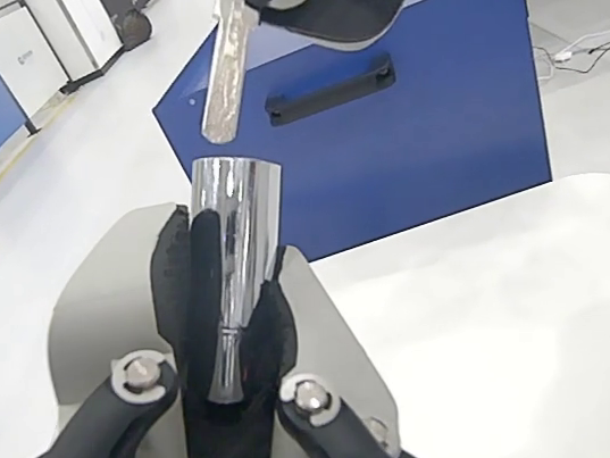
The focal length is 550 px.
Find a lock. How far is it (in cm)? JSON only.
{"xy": [237, 243], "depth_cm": 11.2}
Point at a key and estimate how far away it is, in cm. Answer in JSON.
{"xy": [225, 75], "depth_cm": 12.0}
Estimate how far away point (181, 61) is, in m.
4.964
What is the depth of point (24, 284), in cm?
254.3
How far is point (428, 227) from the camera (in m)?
0.597
